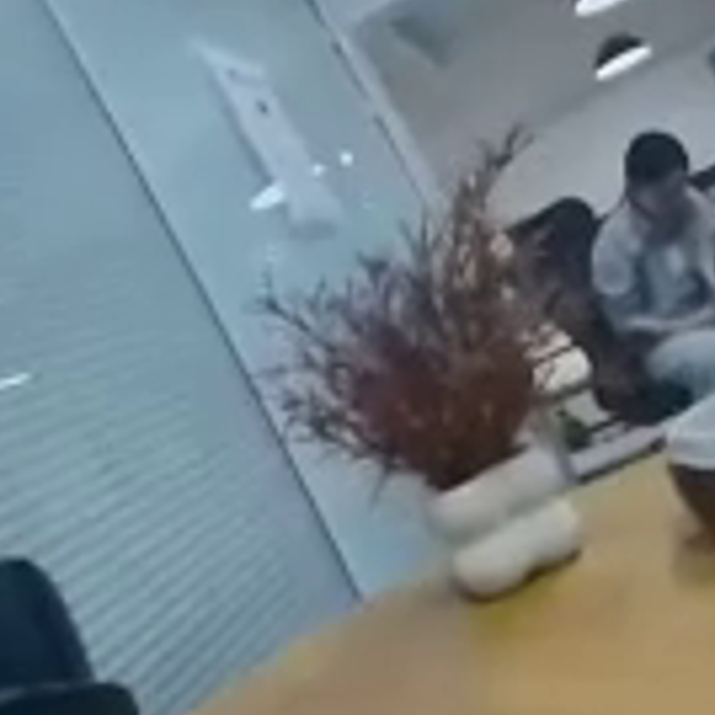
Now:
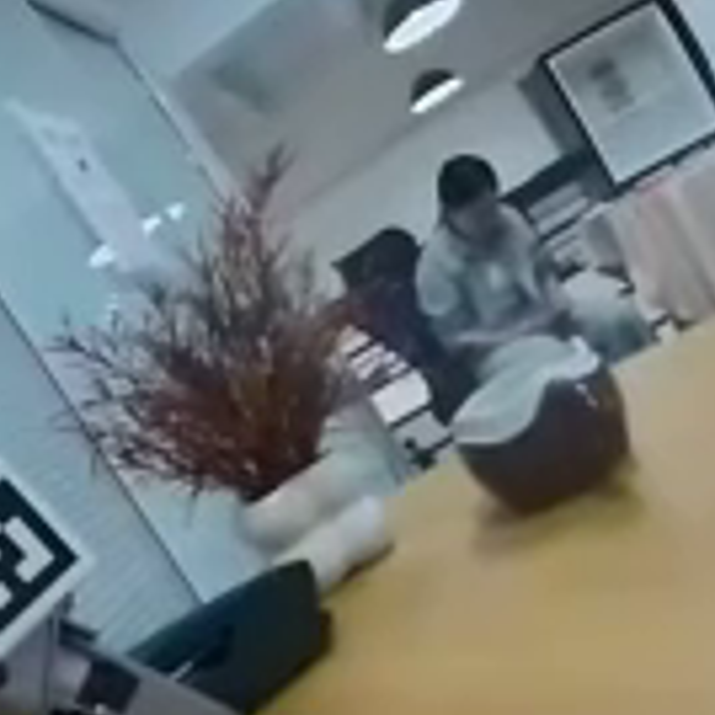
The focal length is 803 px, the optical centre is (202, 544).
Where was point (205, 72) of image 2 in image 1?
[389, 21]
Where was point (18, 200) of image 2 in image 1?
[198, 140]
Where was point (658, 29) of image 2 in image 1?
out of view
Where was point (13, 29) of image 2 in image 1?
out of view
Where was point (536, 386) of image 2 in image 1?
out of view
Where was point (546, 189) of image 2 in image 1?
out of view
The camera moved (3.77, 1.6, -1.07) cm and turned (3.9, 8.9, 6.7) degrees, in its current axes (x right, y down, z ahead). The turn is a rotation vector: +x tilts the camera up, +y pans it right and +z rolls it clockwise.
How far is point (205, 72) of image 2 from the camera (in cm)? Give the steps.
In image 1: (389, 21)
Lens distortion: too large to triangulate
Depth by eye ≈ 293.5 cm
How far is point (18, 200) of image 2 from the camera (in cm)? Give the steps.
In image 1: (198, 140)
Lens distortion: too large to triangulate
Depth by eye ≈ 146.7 cm
